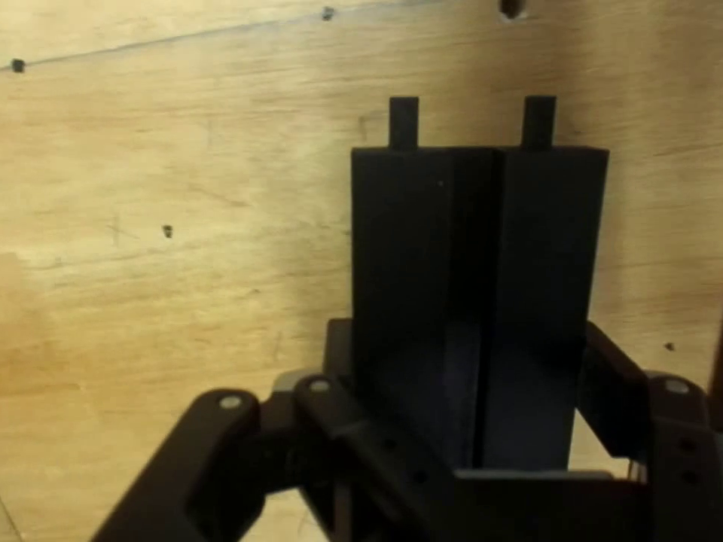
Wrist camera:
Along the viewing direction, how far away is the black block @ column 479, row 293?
15.2 cm
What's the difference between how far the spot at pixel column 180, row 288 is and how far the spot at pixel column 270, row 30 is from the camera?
4.2 cm
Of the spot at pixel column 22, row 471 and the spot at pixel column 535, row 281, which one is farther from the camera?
the spot at pixel column 22, row 471
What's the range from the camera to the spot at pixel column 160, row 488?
8.8 cm
